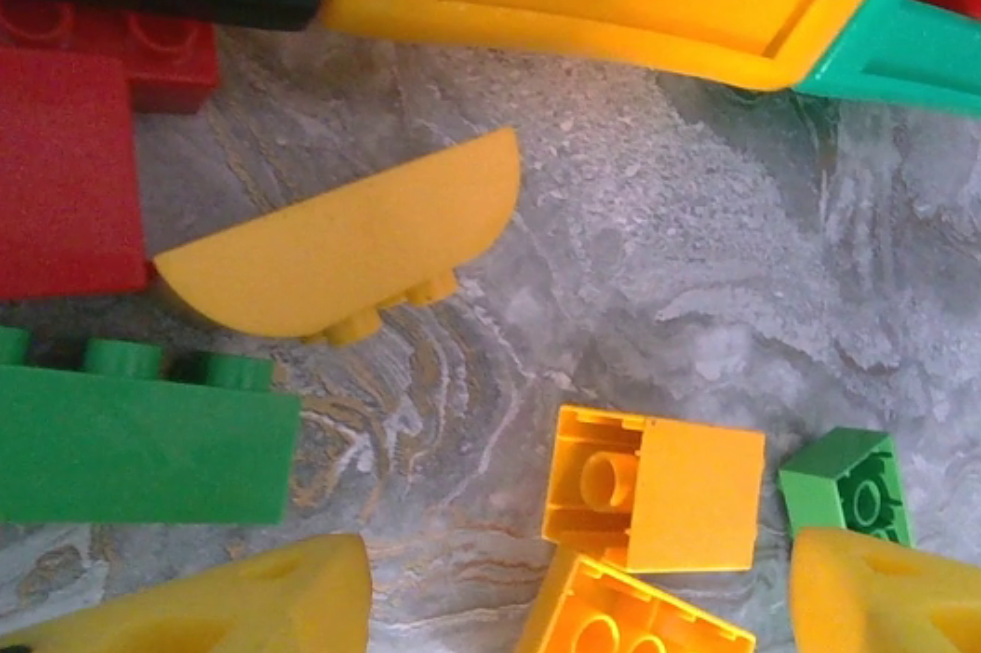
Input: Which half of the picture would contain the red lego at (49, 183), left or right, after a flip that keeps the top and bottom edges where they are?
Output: right
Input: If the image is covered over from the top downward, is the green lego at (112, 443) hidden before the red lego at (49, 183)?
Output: no
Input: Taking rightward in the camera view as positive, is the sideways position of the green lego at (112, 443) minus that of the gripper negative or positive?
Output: negative
